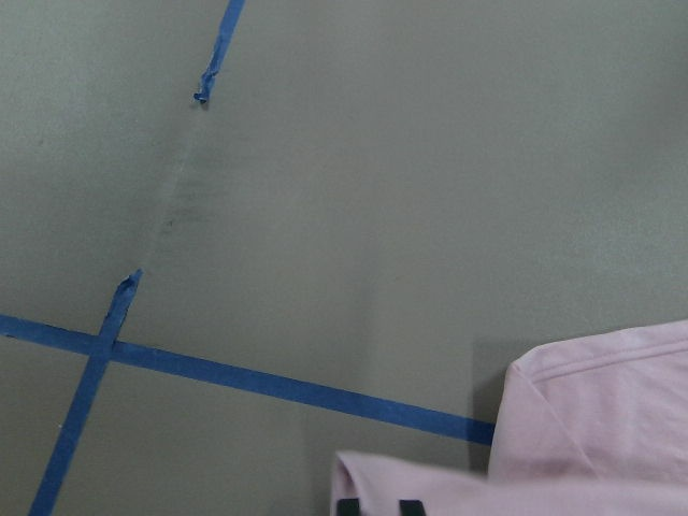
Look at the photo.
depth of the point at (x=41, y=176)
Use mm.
280 mm.
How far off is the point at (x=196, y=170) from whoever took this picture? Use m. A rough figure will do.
0.28 m.
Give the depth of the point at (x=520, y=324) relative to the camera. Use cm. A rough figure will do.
25 cm.
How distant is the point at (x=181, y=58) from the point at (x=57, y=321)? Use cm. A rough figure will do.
17 cm.
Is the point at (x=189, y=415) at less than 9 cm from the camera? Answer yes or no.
No.
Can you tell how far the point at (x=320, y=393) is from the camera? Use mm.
237 mm.
